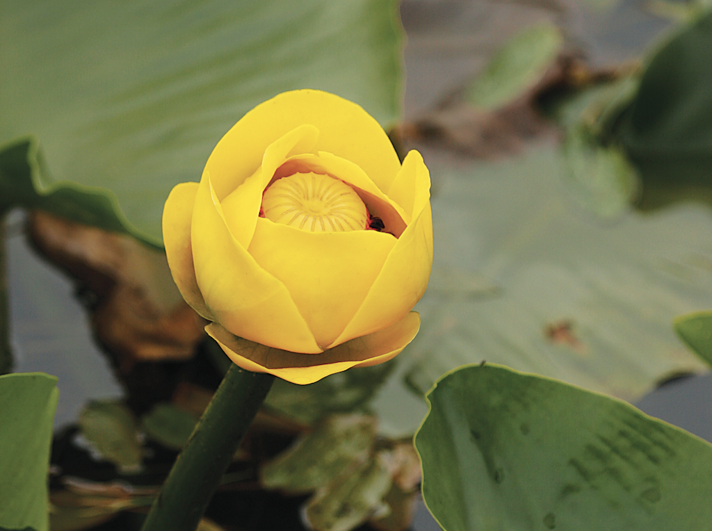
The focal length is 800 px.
How far from the yellow flower at pixel 304,240 is the pale yellow stigmatic disc at pixel 315,203? 0.9 centimetres
Camera-to-yellow flower range? 11.4 centimetres
Taking depth into account, what's the distance between the point at 391,260 and the point at 227,443? 4.4 centimetres
Give the depth of the pale yellow stigmatic disc relative to the camera. 12.1 centimetres
What's the as-the-crow-flies distance from the point at 17,433 to the point at 242,143? 5.9 centimetres
Along the viewing direction, how far away is the point at 227,443? 13.1 centimetres
